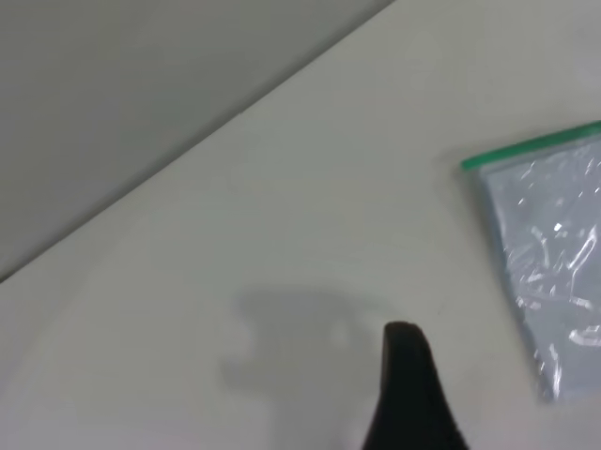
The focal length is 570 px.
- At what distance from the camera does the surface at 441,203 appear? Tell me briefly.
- 54.6 centimetres, roughly.
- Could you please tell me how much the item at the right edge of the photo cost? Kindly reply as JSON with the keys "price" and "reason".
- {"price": null, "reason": "The photo doesn't show what the item cost, so I can't tell."}
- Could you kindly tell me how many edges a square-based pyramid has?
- Eight edges.
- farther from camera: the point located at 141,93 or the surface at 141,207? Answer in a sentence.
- I'd go with the surface at 141,207.
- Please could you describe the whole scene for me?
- A pale, plain surface fills most of the view, with a darker grey area beyond a diagonal edge at the upper left. A shiny, clear-looking plastic bag with a green strip along its top lies at the right, partly out of frame. A blurry dark gripper finger reaches in from the bottom, and a soft shadow falls on the surface beside it.
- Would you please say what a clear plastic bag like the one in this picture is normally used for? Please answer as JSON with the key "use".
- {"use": "holding and protecting small items while keeping them visible"}
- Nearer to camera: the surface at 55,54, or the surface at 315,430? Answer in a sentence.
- The closer one is the surface at 55,54.
